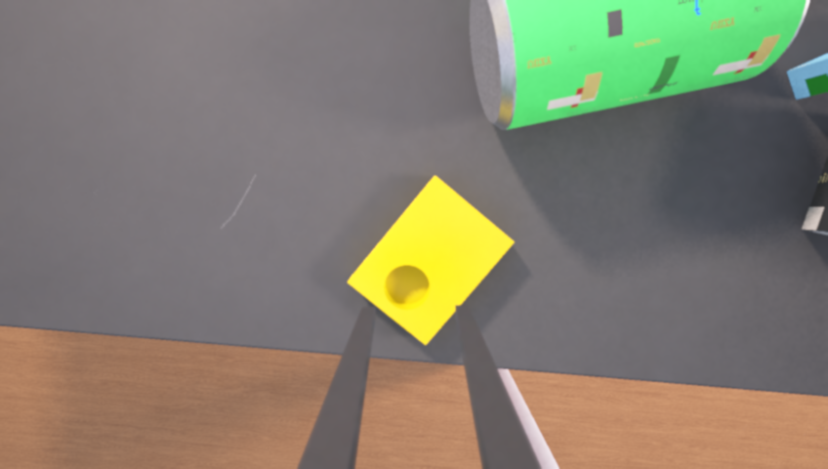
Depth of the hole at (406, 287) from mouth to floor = 1.1 cm
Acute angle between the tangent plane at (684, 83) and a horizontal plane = 70°
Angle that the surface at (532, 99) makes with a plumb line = 40°
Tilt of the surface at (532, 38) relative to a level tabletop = 9°
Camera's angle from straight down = 6°
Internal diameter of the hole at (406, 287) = 2.5 cm
